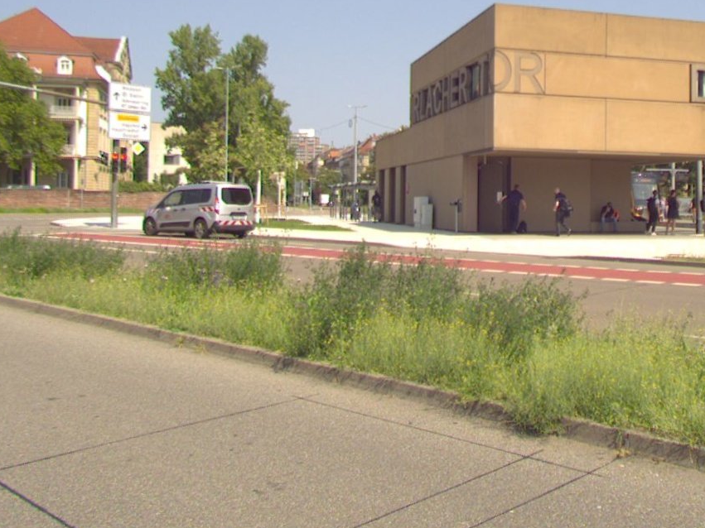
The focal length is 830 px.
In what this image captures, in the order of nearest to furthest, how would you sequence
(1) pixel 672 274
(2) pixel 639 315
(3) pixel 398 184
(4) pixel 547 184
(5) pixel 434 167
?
(2) pixel 639 315, (1) pixel 672 274, (4) pixel 547 184, (5) pixel 434 167, (3) pixel 398 184

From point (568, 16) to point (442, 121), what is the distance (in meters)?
7.56

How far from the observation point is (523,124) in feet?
86.4

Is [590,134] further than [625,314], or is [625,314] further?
[590,134]

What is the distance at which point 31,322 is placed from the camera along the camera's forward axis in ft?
33.7

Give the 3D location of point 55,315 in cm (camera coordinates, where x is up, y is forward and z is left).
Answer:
(-54, 1033, 336)

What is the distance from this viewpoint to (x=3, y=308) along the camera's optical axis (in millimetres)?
11432

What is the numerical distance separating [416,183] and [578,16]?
12818 millimetres

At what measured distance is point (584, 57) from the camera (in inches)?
1045

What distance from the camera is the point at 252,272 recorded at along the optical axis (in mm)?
10286

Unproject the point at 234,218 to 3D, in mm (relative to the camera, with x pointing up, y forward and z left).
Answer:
(1489, 27914, 3719)

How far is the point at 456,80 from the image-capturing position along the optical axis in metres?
31.4

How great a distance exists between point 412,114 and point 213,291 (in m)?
29.6

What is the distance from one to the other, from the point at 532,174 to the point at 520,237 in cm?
291

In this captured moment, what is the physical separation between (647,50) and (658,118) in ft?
7.59

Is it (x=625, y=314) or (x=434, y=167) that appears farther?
(x=434, y=167)

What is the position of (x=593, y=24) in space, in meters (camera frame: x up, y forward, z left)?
(7.85, 26.48, -8.13)

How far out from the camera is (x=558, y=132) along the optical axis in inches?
1047

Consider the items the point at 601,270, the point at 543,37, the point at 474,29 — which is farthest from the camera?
the point at 474,29

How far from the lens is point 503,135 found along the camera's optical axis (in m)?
26.3

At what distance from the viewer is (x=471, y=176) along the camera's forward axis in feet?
98.3

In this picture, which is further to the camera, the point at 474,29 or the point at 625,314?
the point at 474,29

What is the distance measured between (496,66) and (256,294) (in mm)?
18820
